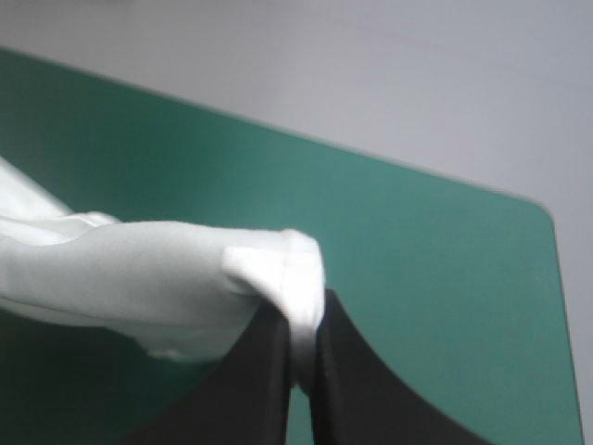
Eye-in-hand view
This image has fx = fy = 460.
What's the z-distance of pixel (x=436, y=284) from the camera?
About 61.3 centimetres from the camera.
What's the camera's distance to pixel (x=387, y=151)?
Estimated at 75.3 centimetres.
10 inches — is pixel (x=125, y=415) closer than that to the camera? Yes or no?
No
